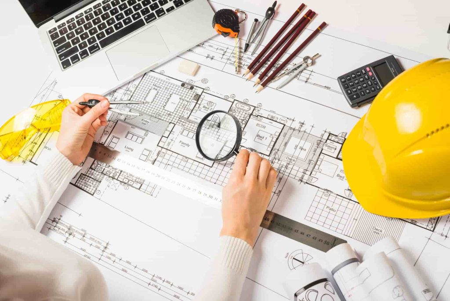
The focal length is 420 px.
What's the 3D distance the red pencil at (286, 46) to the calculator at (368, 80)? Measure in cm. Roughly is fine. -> 16 centimetres
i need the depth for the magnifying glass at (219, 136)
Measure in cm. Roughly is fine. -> 74 centimetres
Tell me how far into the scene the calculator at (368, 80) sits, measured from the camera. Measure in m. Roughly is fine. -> 0.73 metres
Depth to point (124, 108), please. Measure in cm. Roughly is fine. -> 80 centimetres
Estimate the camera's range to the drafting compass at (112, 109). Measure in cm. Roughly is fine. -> 77 centimetres
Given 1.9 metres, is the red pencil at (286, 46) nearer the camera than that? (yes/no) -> yes
